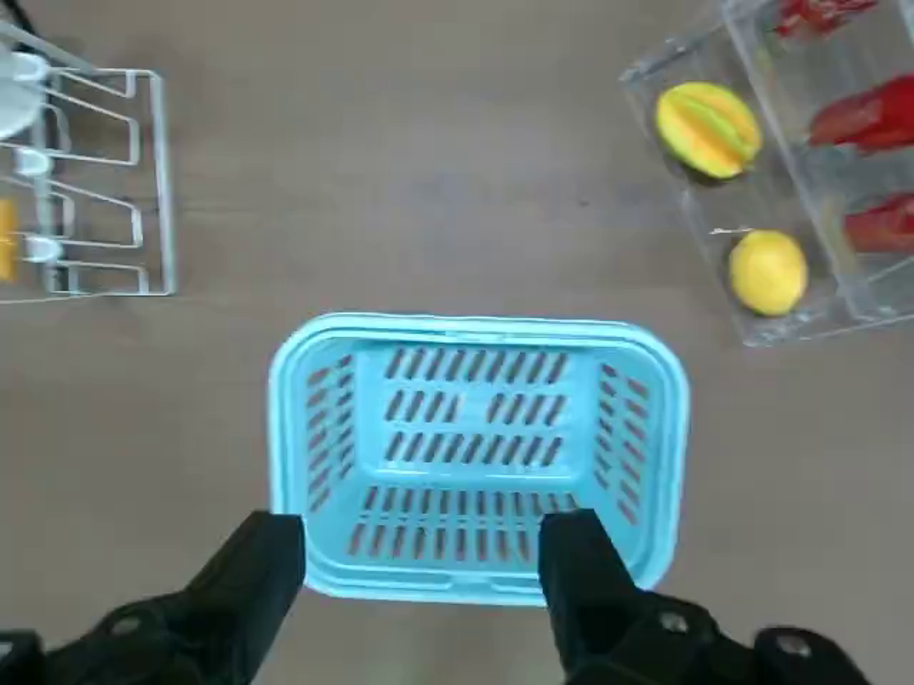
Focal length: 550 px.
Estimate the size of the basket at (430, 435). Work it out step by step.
Real span ≈ 32.2 cm
Opposite edges: (271, 454), (682, 467)
Apparent span = √((682 - 271)² + (467 - 454)²) = 411 px
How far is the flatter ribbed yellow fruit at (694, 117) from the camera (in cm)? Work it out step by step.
Real span ≈ 10.3 cm
Opposite edges: (664, 93), (750, 161)
Apparent span = √((750 - 664)² + (161 - 93)²) = 110 px
Depth = focal length · real span / apparent span = 550 · 10.3 / 110 = 51.5 cm
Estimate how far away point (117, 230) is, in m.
0.59
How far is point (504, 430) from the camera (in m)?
0.61
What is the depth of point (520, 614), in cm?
65.0
